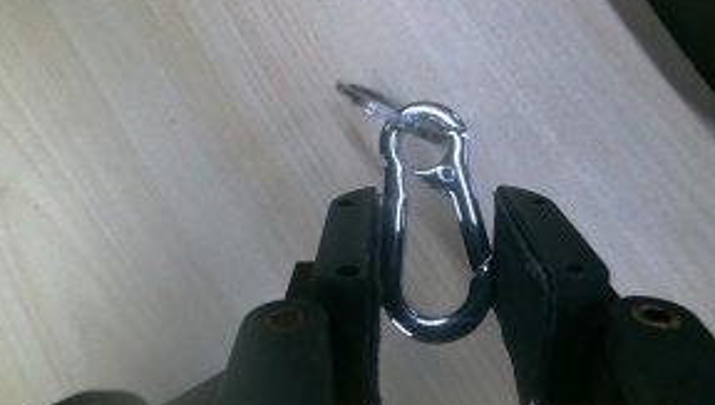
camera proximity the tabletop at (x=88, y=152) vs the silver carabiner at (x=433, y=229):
silver carabiner
